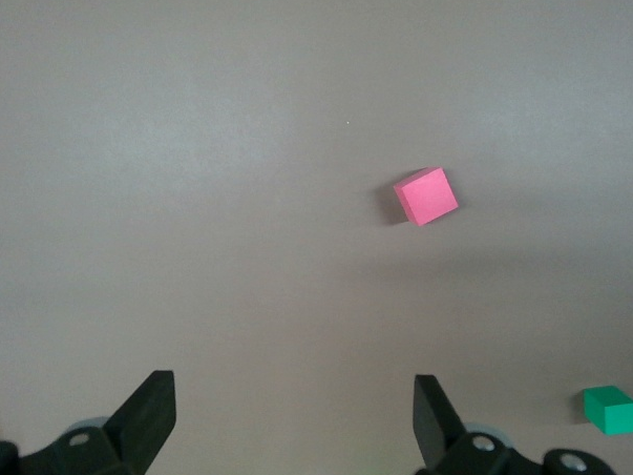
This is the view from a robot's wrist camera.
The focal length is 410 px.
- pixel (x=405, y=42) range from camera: 56.4 centimeters
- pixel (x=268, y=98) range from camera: 57.7 centimeters
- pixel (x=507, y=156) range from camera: 59.0 centimeters
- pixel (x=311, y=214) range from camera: 60.5 centimeters
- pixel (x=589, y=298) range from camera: 62.7 centimeters
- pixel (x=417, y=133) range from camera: 58.5 centimeters
